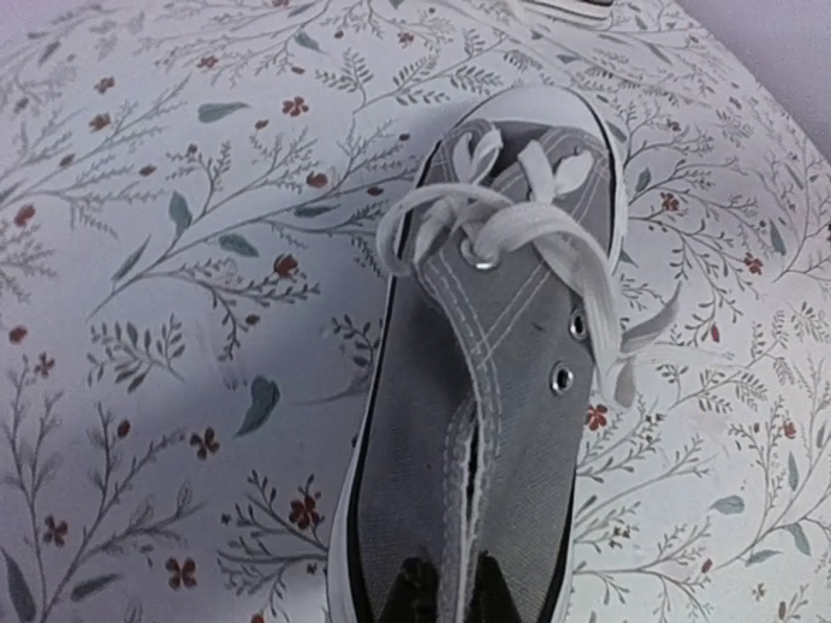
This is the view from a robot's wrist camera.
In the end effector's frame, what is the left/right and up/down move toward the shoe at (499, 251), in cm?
1.1 cm right and 5.6 cm up.
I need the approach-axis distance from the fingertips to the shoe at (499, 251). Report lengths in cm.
4.8 cm.
